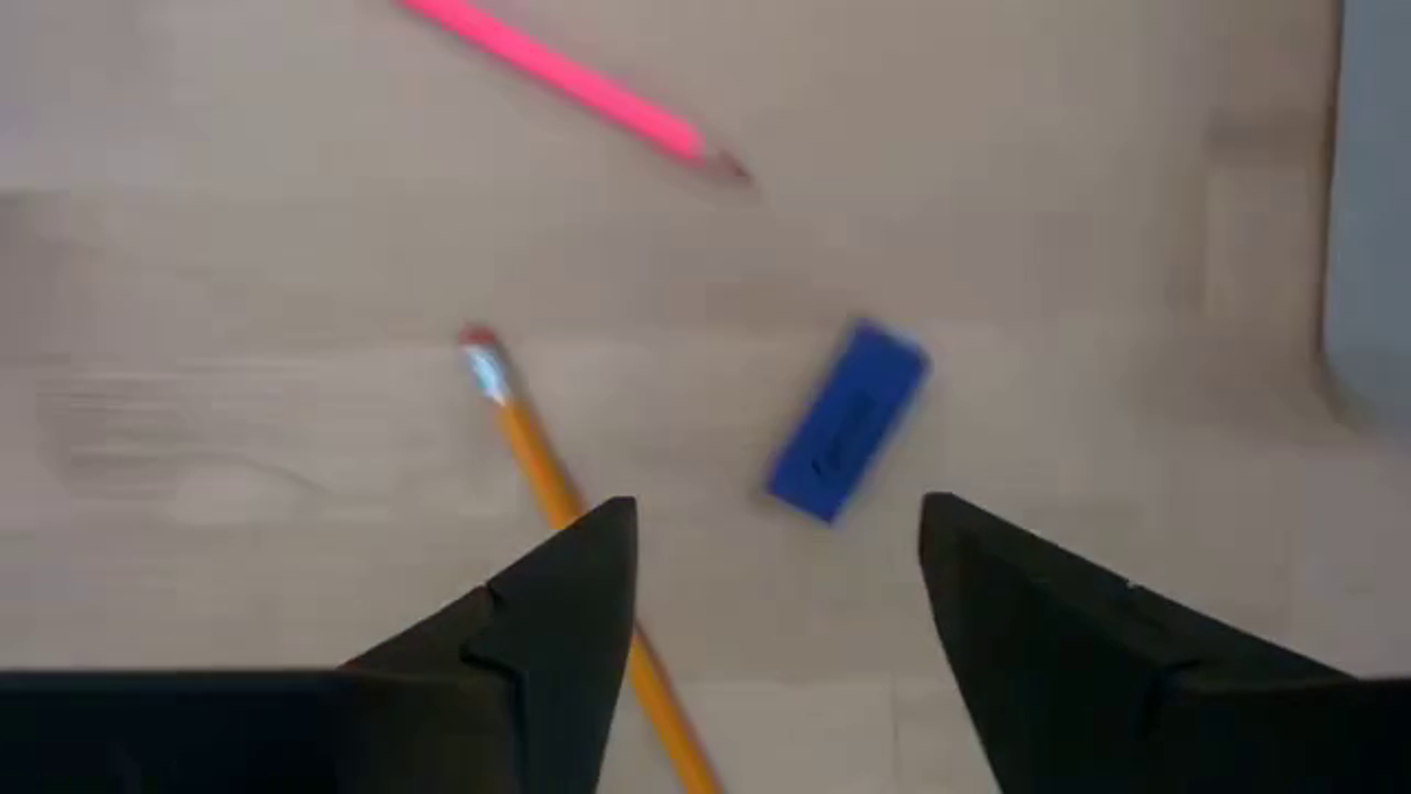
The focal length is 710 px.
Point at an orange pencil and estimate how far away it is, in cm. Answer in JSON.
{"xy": [684, 748], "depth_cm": 19.5}
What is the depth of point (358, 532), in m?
0.197
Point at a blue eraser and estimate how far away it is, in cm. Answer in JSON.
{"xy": [878, 371], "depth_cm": 17.8}
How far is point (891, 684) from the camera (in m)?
0.193
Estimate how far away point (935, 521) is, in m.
0.099
